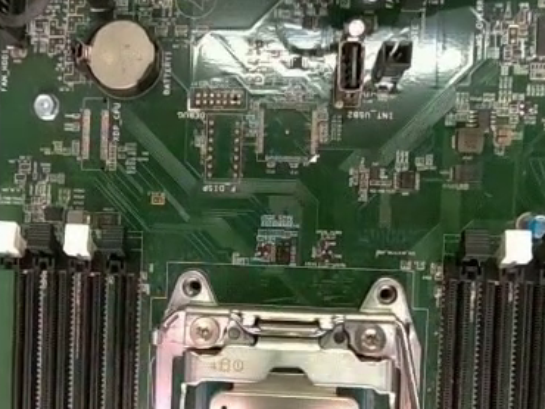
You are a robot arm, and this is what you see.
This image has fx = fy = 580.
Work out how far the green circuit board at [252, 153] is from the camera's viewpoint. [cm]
17.2

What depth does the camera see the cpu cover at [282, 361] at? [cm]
15.9

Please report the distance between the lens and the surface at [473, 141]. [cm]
16.7

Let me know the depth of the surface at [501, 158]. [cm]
16.9

